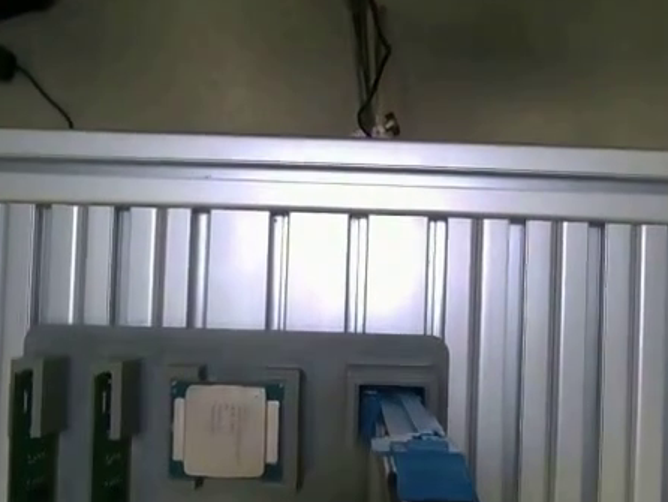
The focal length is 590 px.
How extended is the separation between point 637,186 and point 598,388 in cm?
10.4

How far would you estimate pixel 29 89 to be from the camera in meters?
1.199

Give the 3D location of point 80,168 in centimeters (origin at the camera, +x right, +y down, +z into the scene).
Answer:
(-12.7, -4.1, 30.9)

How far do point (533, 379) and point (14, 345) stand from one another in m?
0.259

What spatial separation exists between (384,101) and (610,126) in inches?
17.42

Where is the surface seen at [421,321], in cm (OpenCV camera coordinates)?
(4.4, 3.5, 28.9)

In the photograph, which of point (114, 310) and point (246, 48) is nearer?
point (114, 310)

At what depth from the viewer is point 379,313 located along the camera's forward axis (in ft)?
0.954

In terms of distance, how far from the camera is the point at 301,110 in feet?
3.840

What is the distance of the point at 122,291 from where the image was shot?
301 millimetres

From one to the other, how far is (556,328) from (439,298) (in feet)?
0.198

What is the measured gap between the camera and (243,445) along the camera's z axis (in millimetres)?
269

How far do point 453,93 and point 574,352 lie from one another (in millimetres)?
944

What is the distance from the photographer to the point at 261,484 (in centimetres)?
28.0

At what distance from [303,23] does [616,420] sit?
3.513ft

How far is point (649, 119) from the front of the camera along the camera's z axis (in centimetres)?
112.6

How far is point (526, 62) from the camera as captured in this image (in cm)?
115.2

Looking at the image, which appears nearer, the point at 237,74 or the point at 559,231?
the point at 559,231

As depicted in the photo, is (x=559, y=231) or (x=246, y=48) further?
(x=246, y=48)

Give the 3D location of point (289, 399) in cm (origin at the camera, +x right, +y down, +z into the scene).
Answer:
(-2.1, 7.0, 27.4)

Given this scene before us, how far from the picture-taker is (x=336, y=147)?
0.301m
